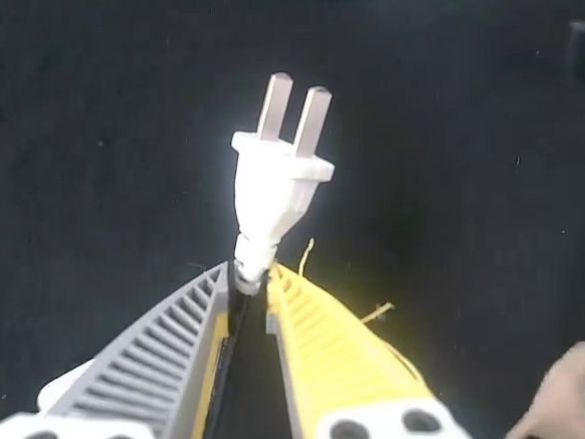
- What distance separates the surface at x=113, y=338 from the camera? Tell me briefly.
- The surface at x=113, y=338 lies at roughly 0.190 m from the camera.
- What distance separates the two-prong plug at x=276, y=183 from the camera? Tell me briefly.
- The two-prong plug at x=276, y=183 lies at roughly 0.116 m from the camera.
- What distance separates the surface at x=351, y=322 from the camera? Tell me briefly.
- The surface at x=351, y=322 lies at roughly 0.105 m from the camera.
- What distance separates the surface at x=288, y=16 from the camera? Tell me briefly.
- The surface at x=288, y=16 lies at roughly 0.236 m from the camera.
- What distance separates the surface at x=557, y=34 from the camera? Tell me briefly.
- The surface at x=557, y=34 lies at roughly 0.257 m from the camera.
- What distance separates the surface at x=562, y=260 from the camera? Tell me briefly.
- The surface at x=562, y=260 lies at roughly 0.225 m from the camera.
